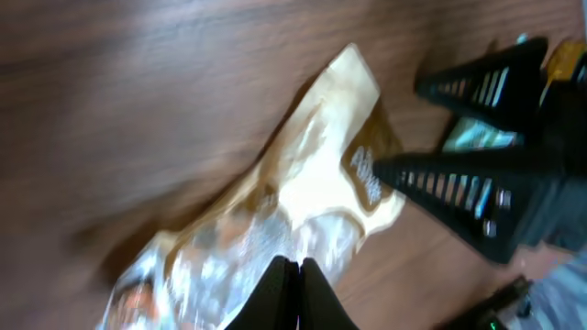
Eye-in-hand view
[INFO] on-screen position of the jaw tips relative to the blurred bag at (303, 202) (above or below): below
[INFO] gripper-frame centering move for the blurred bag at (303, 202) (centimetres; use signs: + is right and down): 0.7, 4.6
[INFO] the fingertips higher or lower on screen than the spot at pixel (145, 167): lower
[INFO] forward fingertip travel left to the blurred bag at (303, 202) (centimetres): 11.1
